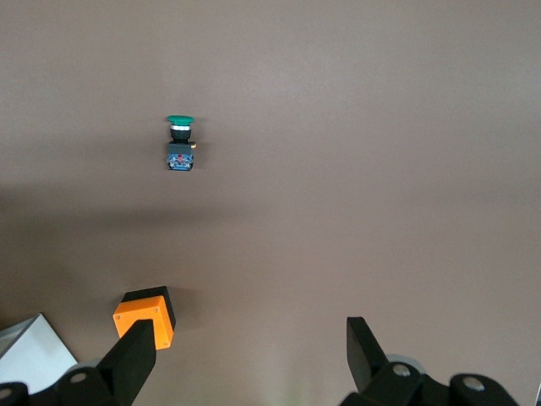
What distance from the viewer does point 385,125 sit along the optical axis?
0.53 m

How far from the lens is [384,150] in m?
0.54

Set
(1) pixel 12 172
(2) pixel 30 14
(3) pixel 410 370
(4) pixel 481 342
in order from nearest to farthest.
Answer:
(3) pixel 410 370 → (2) pixel 30 14 → (1) pixel 12 172 → (4) pixel 481 342

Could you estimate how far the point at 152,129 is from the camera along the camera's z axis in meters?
0.49

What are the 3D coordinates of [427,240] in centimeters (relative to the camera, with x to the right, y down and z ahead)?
(28.5, 6.7, 59.9)

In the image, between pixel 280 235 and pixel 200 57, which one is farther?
pixel 280 235

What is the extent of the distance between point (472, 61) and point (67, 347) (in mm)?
833

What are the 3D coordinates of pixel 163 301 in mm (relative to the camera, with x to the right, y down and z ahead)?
(-178, 158, 531)

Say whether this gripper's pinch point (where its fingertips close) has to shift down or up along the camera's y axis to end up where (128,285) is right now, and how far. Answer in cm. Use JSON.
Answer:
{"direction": "down", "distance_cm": 7.8}

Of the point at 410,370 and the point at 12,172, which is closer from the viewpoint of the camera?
the point at 410,370

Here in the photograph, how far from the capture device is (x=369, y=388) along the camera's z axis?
9.7 cm

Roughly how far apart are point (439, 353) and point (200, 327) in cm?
49.6

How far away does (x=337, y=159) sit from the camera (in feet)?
1.76

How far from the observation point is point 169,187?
1.693 ft

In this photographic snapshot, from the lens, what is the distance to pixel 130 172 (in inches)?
19.79

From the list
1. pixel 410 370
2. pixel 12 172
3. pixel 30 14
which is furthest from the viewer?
pixel 12 172

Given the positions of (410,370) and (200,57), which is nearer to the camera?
(410,370)

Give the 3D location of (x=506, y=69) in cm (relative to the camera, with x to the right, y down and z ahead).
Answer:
(38.1, -21.9, 52.7)

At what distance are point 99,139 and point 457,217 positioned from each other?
2.026 ft

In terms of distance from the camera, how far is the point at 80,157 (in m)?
0.49

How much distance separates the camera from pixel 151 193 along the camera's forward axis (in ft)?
1.69

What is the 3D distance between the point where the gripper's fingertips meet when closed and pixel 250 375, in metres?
0.55

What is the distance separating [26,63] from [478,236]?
30.93 inches

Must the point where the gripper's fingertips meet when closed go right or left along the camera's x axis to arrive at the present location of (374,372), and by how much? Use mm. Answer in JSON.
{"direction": "right", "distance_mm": 46}

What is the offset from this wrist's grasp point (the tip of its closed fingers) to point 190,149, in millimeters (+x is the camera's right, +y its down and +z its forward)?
(-110, -141, 317)

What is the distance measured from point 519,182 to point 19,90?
823 millimetres

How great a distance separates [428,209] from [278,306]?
0.32m
